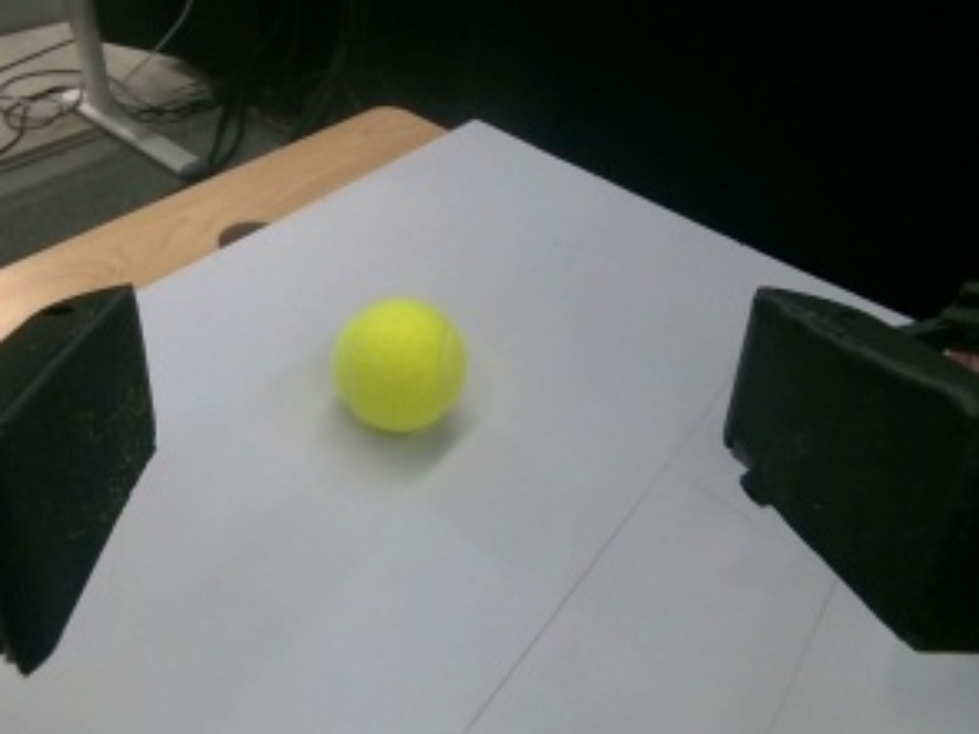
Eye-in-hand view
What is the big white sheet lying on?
The white sheet is lying on a wooden tabletop.

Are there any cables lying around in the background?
Yes, at the upper left.

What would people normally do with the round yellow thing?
It is a tennis ball, normally hit back and forth with rackets in a game of tennis.

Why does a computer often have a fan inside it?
A fan moves air through the computer to keep its parts from overheating.

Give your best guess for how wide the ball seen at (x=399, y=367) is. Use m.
Approx. 0.065 m.

